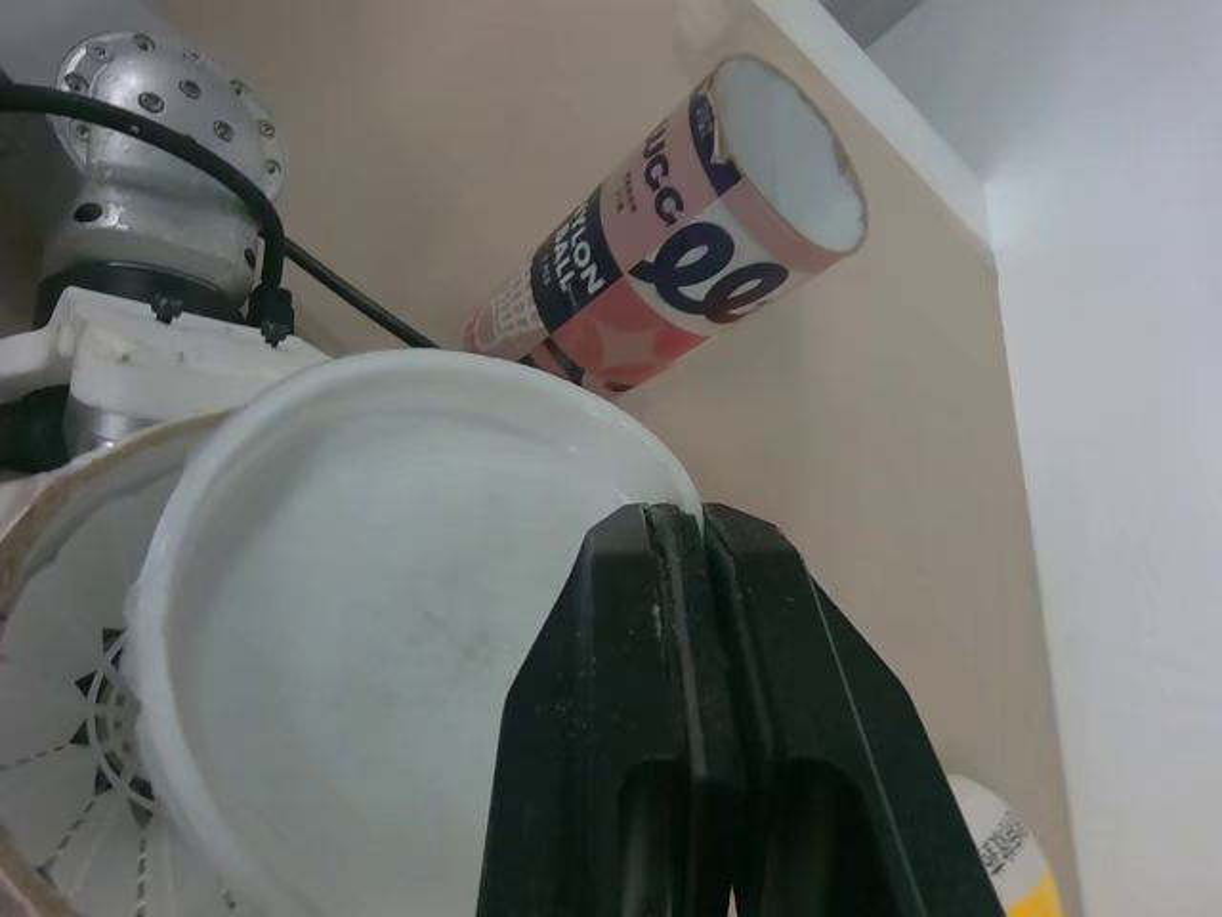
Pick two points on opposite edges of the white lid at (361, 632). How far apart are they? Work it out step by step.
Physical span ≈ 6.4 cm
Edge pixels: (224, 874), (514, 365)
Span in pixels = sqrt((514 - 224)^2 + (874 - 365)^2) = 586 px
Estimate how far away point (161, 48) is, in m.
0.206
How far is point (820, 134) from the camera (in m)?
0.256
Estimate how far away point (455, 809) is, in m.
0.094
